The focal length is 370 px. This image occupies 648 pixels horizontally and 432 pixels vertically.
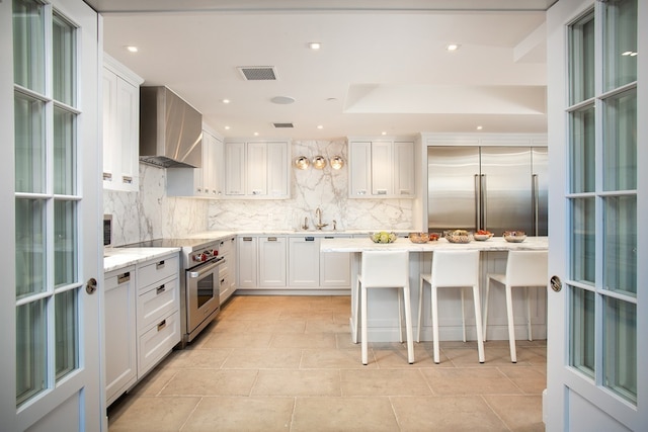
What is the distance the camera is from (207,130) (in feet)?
15.8

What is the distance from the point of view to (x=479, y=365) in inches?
113

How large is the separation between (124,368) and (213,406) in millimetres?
605

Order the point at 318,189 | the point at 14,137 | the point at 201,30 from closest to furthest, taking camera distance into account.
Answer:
1. the point at 14,137
2. the point at 201,30
3. the point at 318,189

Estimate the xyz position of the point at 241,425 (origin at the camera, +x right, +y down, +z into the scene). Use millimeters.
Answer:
(-466, 1183, 2078)

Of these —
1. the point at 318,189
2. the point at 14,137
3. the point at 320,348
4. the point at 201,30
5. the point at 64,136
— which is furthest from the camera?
the point at 318,189

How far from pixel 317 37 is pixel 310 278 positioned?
3534 millimetres

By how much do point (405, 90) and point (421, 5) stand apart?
8.73 feet

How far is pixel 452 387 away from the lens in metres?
2.51

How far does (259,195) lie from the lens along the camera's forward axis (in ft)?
18.4

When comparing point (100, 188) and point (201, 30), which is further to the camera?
point (201, 30)

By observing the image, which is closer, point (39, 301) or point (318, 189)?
point (39, 301)

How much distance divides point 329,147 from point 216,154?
1.77m

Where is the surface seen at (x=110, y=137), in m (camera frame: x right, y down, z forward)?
(-1.58, -0.58, 2.72)

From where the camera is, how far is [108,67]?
2.69 meters

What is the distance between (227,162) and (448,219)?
3350 mm

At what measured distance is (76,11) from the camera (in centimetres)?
145

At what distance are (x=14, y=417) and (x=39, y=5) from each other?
1.39 meters

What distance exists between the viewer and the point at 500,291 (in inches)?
135

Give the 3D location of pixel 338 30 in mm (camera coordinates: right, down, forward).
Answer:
(93, -1180, 2344)

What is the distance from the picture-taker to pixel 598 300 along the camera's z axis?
4.32 ft

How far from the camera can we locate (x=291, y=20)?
2.22 meters

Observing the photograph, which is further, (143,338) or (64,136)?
(143,338)
